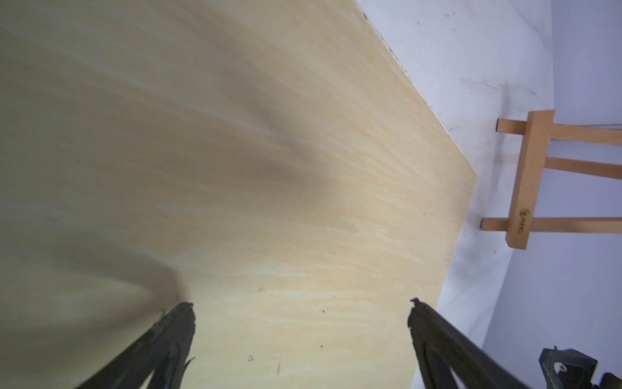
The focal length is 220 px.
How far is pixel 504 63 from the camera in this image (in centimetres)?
32.1

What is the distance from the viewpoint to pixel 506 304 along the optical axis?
0.629 m

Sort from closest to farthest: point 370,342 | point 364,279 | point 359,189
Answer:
1. point 359,189
2. point 364,279
3. point 370,342

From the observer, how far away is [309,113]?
5.28 inches

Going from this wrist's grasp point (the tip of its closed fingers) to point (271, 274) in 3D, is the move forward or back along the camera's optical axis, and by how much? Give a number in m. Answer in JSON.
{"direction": "forward", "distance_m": 0.044}

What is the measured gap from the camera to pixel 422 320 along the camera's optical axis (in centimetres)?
8.8

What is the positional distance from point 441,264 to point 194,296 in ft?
1.036

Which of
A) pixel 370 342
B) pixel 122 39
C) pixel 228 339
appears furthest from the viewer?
pixel 370 342

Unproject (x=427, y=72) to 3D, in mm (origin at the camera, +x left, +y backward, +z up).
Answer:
(-115, -206, 105)

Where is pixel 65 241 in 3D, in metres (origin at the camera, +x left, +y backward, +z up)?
(0.092, -0.083, -0.018)

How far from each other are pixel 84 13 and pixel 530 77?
617mm

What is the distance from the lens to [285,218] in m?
0.138

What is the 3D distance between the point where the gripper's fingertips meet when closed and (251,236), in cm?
5.2

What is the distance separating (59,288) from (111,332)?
0.028 meters

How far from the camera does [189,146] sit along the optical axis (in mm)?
100

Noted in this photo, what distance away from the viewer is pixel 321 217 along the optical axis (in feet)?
0.507

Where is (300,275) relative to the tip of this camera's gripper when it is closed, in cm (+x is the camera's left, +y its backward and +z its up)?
(0.4, -5.7, -0.4)

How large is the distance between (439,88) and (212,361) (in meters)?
0.286

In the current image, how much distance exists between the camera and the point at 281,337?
0.500ft

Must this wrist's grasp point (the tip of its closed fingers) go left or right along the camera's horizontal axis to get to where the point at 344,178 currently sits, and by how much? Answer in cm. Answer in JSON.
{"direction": "right", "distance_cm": 2.8}

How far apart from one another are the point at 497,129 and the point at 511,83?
80mm

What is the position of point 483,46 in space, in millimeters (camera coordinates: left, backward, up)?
(-220, -270, 168)

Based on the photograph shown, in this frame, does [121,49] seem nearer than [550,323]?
Yes

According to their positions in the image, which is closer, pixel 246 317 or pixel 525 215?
pixel 246 317

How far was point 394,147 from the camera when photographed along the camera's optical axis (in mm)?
191

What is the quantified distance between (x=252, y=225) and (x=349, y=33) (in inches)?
5.11

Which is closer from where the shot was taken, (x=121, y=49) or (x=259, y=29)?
(x=121, y=49)
